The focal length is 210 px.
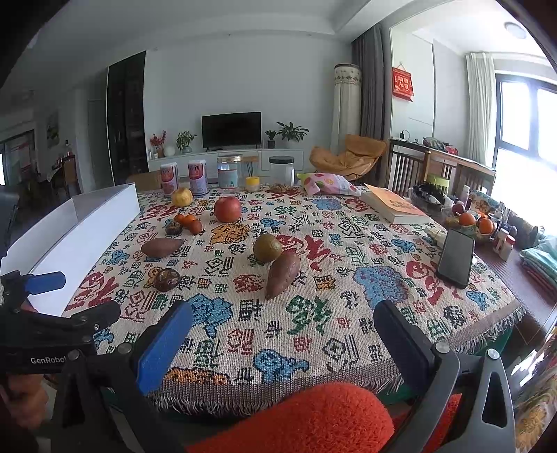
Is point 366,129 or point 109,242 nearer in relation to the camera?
point 109,242

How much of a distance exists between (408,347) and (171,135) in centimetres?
345.4

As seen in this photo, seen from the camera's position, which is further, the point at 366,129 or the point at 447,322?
the point at 366,129

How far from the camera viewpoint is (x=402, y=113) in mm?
1957

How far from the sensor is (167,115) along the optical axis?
246.9cm

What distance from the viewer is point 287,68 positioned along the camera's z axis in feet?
7.626

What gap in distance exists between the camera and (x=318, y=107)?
2.621 metres

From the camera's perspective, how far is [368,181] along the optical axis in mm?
2430

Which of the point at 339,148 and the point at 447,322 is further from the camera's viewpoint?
the point at 339,148

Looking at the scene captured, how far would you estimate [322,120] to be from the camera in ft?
8.903

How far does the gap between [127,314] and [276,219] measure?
14.85 inches

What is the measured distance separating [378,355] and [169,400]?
0.237 m

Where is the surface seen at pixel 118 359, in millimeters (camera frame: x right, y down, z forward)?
(-63, 46, 55)

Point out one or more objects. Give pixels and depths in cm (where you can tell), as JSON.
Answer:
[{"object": "phone", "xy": [456, 257], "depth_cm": 32.6}, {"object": "book", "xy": [395, 206], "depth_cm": 53.5}, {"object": "fruit bowl", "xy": [471, 223]}, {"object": "sweet potato", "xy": [283, 269], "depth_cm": 29.7}, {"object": "apple", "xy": [227, 208], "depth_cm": 46.9}]

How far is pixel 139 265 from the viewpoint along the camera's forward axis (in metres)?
0.341

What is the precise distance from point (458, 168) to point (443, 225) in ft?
9.221

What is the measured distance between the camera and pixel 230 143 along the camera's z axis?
2.762 metres

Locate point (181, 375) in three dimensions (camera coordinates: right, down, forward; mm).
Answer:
(-107, 145, 177)
